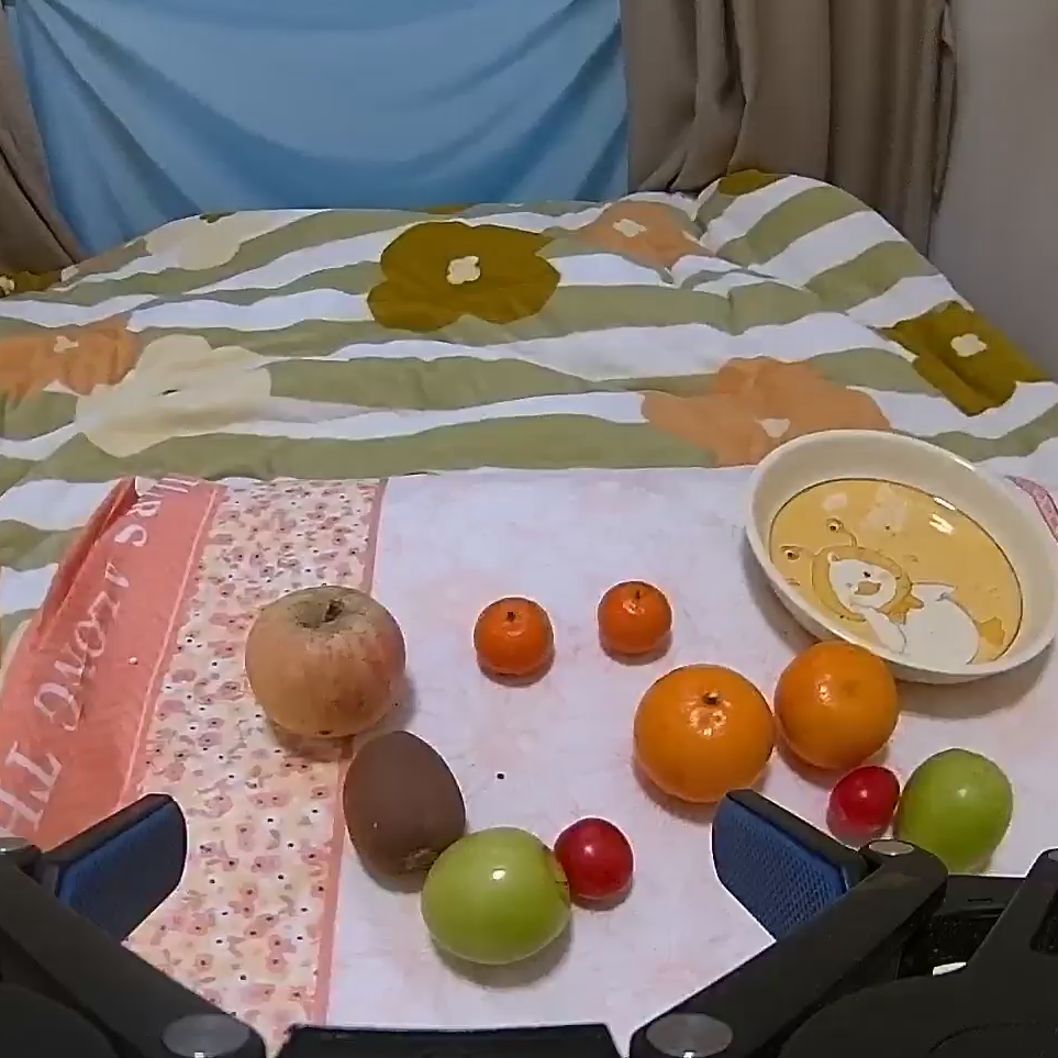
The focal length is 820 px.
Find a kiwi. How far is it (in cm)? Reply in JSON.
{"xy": [403, 803], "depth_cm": 32.0}
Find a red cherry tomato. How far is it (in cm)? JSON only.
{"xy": [596, 858], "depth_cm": 30.7}
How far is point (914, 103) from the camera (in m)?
1.102
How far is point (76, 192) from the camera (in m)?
1.393
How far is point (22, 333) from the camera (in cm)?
102.8
